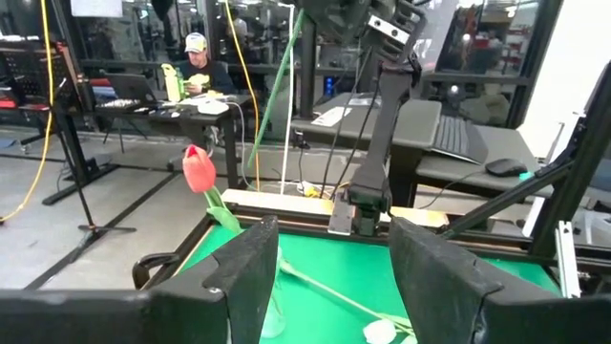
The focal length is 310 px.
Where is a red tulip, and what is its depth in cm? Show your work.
Location: (198, 166)
Edges: (187, 147), (208, 189)
Size in the image = sqrt((208 - 187)^2 + (189 - 147)^2) = 47 px
Physical size: about 4.6 cm
Depth = focal length * physical size / size in the image = 310 * 4.6 / 47 = 30.3 cm
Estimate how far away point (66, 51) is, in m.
1.776
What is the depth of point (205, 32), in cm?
296.4
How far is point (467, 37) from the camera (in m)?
3.119
